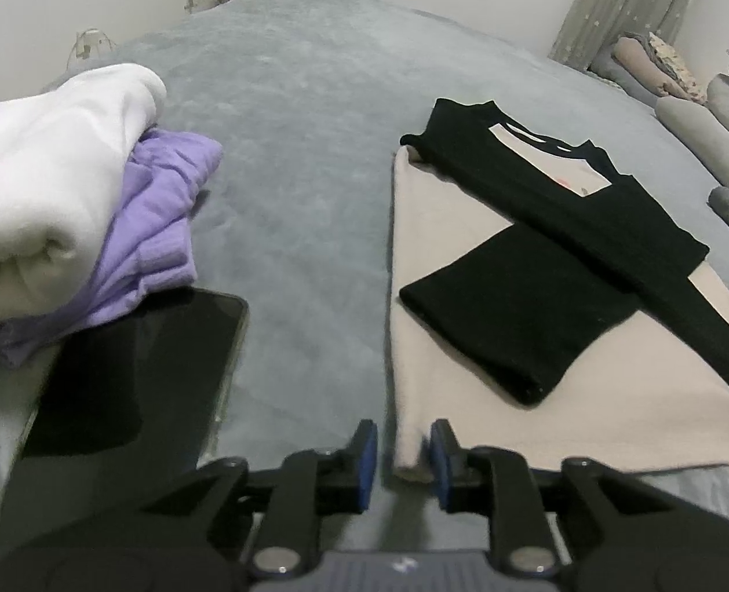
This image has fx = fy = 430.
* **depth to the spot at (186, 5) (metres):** 1.547
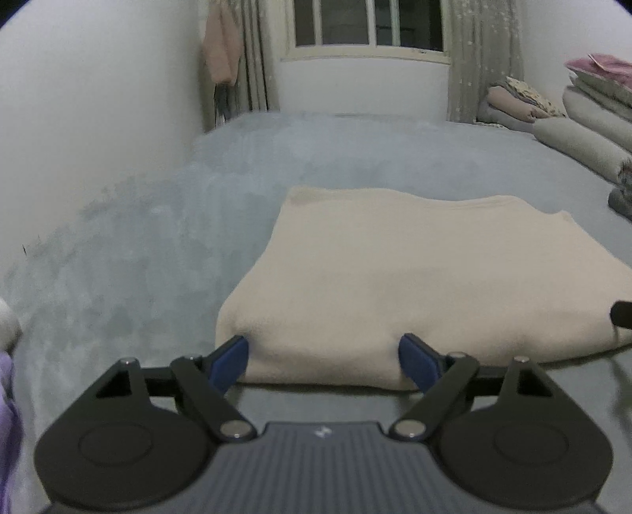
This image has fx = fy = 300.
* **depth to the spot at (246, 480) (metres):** 0.045
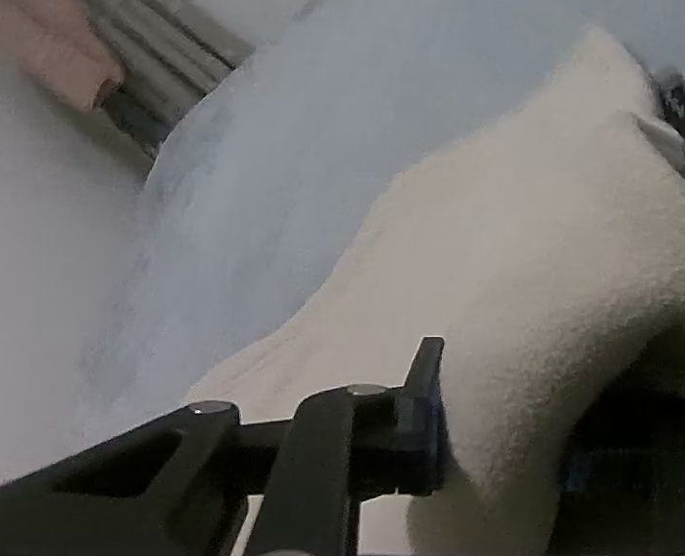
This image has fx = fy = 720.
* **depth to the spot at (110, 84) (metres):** 2.137
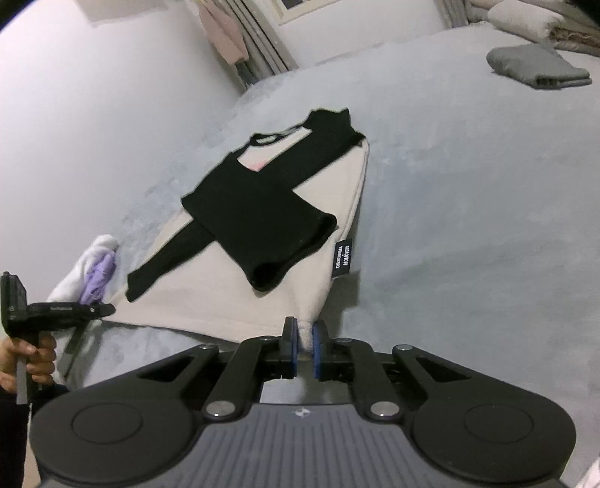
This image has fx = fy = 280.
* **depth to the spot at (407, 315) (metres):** 0.159
